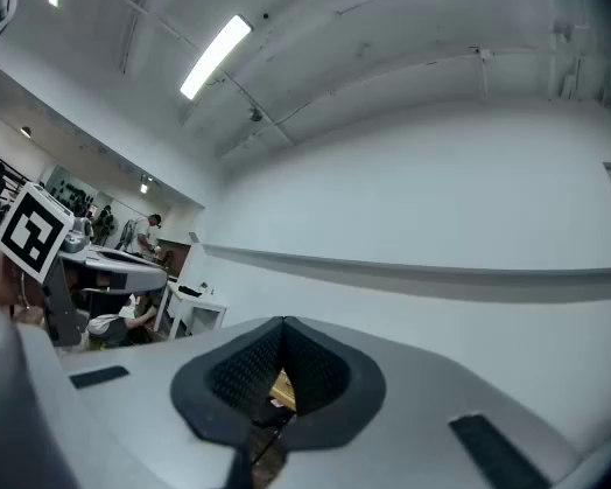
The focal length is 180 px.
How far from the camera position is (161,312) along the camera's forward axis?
196.5 cm

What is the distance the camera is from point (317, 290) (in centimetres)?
144.9

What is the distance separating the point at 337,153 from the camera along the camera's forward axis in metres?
1.689

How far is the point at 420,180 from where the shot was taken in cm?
109.8

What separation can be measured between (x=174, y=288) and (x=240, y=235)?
1078 mm

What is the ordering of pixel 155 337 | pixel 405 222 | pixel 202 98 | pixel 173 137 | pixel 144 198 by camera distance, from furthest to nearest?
pixel 144 198
pixel 173 137
pixel 202 98
pixel 155 337
pixel 405 222

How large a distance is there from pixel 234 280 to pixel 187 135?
282.9 cm

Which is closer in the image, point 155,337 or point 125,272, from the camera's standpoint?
point 125,272

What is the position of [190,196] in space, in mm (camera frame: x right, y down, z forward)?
(-2051, -852, 2696)

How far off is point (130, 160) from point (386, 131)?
3.557 m

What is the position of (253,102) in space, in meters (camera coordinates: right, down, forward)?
(-0.566, -1.648, 1.622)

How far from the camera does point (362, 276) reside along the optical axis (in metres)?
1.286

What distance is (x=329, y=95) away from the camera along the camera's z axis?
55.63 inches

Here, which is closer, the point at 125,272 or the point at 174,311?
the point at 125,272

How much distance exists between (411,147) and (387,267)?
97.8 cm

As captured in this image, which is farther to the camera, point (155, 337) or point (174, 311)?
point (174, 311)

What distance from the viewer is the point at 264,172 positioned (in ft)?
8.124

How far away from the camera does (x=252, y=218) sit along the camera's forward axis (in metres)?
2.148

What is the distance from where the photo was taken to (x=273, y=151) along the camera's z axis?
98.67 inches

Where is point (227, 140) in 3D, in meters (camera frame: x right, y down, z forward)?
(-1.384, -1.896, 2.707)

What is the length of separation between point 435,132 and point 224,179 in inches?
135.59

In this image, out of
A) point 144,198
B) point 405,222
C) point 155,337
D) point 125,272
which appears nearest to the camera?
point 125,272

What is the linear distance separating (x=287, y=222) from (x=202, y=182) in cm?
226.6
